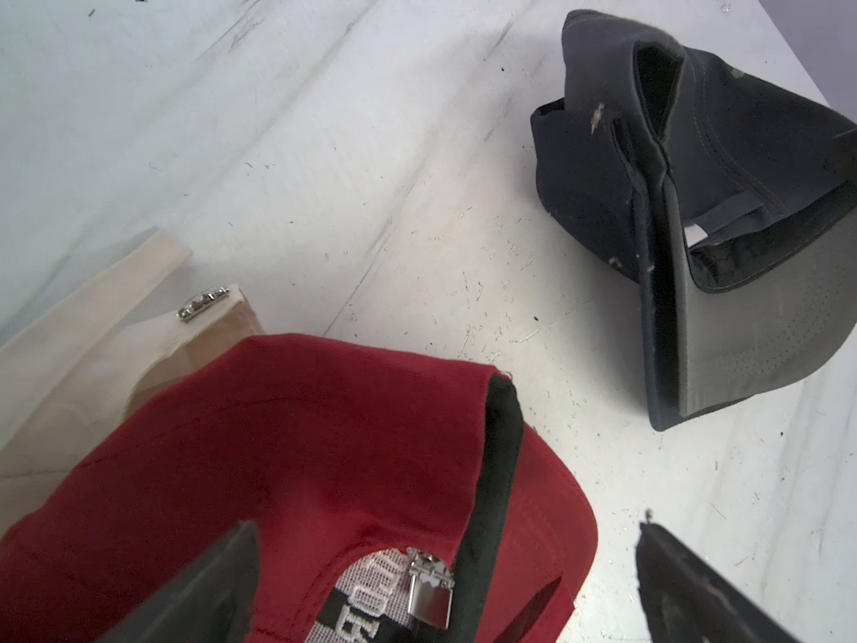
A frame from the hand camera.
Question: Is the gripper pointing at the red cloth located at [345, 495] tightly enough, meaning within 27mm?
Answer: no

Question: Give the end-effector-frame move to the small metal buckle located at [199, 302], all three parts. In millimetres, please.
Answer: 105mm left / 27mm up / 85mm forward

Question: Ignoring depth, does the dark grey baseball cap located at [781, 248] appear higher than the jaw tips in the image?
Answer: yes

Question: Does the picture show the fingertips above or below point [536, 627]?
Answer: above

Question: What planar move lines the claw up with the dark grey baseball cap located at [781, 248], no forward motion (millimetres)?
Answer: 191mm right / 30mm up

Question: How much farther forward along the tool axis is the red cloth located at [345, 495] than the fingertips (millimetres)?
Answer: approximately 44mm

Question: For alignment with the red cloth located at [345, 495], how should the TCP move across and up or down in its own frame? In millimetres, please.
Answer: 42mm left / 33mm down

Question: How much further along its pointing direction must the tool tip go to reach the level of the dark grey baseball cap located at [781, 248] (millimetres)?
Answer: approximately 153mm

